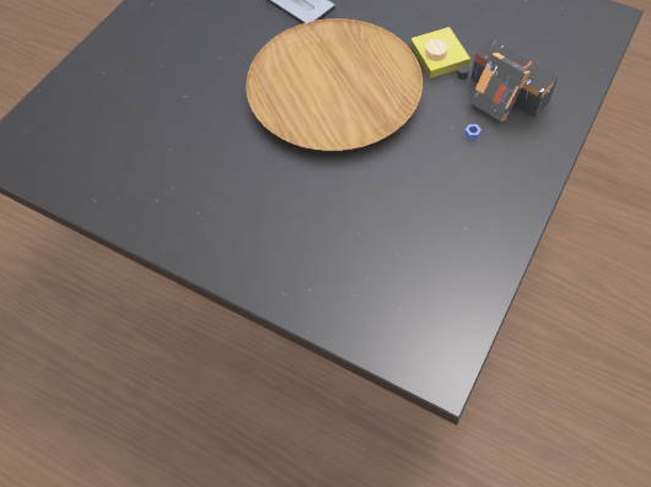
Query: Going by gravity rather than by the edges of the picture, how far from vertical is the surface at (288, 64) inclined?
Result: 90°.
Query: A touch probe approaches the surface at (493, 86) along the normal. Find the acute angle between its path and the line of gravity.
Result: 60°.
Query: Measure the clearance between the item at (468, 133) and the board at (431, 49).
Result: 4 in.
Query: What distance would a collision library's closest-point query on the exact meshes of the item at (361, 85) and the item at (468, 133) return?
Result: 3 in.
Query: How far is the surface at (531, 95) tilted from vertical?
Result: 1°.
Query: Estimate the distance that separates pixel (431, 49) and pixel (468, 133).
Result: 6 in.
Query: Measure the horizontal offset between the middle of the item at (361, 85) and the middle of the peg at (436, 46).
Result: 6 in.
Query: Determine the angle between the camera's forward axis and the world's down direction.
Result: 30°.
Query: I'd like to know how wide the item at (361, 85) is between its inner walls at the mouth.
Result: 10 in.
